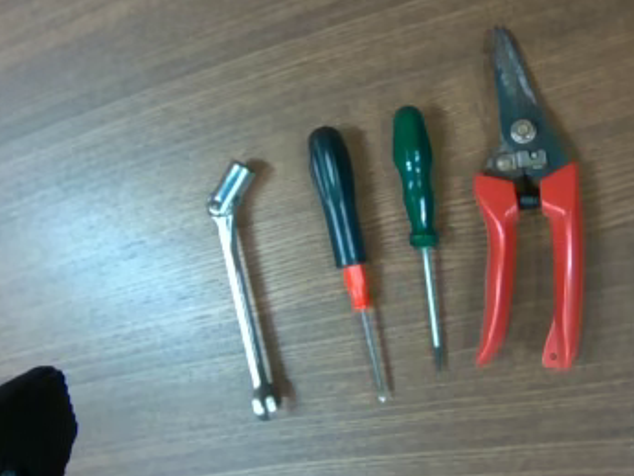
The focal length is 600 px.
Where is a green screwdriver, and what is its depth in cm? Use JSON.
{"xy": [412, 144], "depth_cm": 30.8}
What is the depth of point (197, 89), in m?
0.37
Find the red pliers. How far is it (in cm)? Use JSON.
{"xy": [526, 181], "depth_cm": 29.9}
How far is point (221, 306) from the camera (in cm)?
35.0
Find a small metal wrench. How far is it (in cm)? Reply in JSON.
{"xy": [237, 181], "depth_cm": 33.9}
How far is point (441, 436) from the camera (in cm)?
30.9
